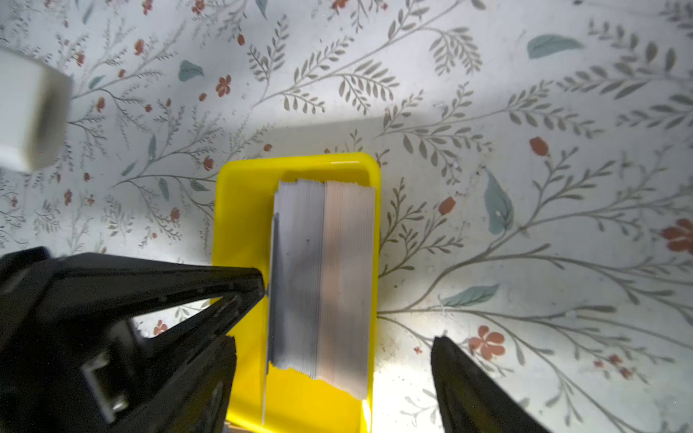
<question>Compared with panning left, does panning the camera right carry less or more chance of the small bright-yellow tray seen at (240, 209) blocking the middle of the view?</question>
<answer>less</answer>
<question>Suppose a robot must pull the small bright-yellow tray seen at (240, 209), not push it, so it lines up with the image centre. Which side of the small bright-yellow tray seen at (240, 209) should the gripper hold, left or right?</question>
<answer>right</answer>
